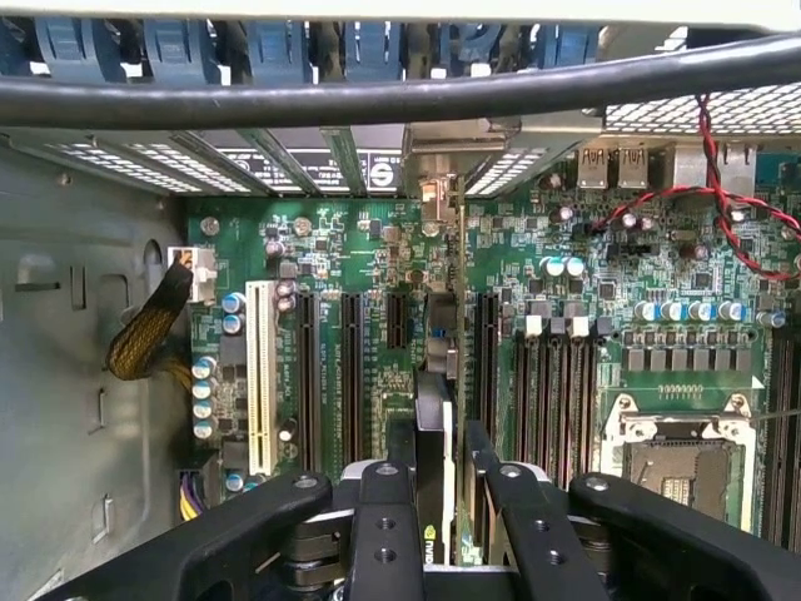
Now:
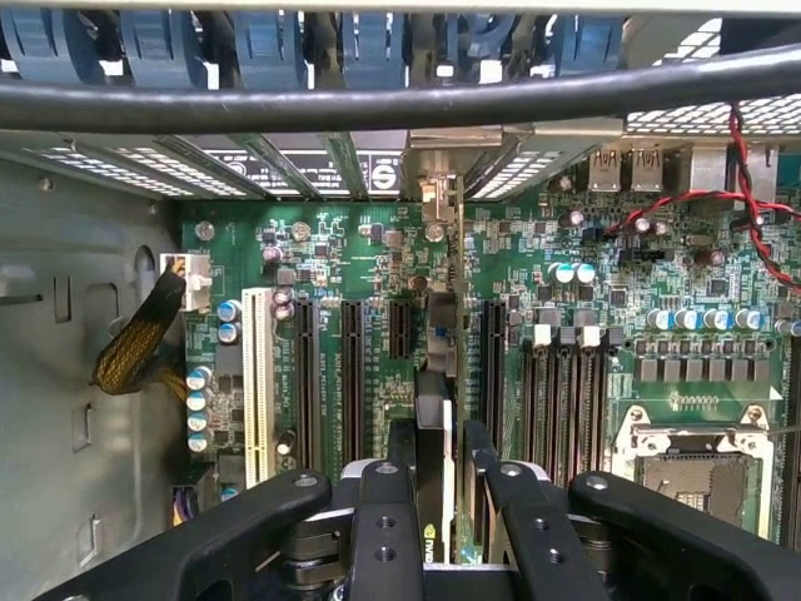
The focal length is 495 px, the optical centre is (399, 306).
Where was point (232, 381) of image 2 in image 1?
[235, 370]
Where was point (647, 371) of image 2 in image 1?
[634, 361]
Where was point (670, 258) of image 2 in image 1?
[656, 252]
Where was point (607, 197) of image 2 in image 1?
[595, 193]
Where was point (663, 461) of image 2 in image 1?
[650, 447]
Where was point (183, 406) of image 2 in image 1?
[188, 395]
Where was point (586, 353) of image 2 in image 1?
[575, 343]
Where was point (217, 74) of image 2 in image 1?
[229, 75]
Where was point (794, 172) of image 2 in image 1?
[773, 170]
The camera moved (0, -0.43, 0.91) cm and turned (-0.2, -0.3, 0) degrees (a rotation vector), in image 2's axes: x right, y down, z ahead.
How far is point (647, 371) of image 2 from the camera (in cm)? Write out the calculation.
Match in image 1: (634, 361)
Lens distortion: small
Without the rotation = (634, 361) rotated by (0.2, 0.3, 0) degrees = (637, 359)
Shift in y = 359 - 371 = -12 px
Pixels from centre = 359 - 306 = 53 px
Depth = (focal length * move down - pixels from centre * move ahead) / shift = (495 * (-0.43) - 53 * 0.91) / (-12) = (-212.85 - 48.23) / (-12) = -261.08 / (-12) = 21.8 cm
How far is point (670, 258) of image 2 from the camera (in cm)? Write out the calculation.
Match in image 1: (656, 252)
Lens distortion: small
Without the rotation = (656, 252) rotated by (0.2, 0.3, 0) degrees = (659, 250)
Shift in x = 659 - 670 = -11 px
Pixels from centre = 659 - 399 = 260 px
Depth = (focal length * move right - pixels from centre * move ahead) / shift = (495 * 0 - 260 * 0.91) / (-11) = (0 - 236.6) / (-11) = -236.6 / (-11) = 21.5 cm
